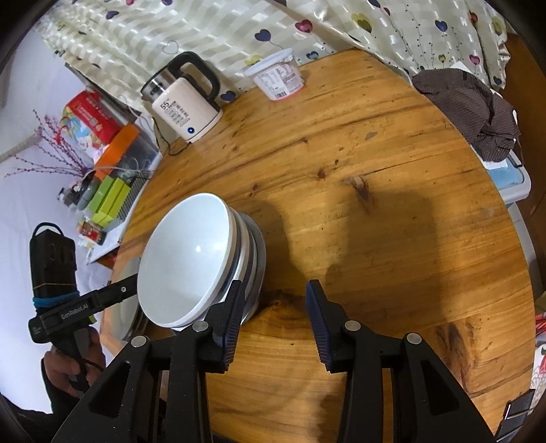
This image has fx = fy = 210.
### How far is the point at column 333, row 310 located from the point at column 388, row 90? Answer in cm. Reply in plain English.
The Euclidean distance from the point at column 333, row 310 to the point at column 388, row 90 measures 32.0cm.

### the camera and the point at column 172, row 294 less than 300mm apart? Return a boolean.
True

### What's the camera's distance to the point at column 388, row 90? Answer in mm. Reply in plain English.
The range from the camera to the point at column 388, row 90 is 226mm.

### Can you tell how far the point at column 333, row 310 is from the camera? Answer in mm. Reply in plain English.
Relative to the camera, the point at column 333, row 310 sits at a depth of 85mm.

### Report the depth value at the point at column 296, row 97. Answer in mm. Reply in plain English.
The point at column 296, row 97 lies at roughly 347mm from the camera.

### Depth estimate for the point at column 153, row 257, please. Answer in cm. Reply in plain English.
From the viewpoint of this photo, the point at column 153, row 257 is 17.4cm away.

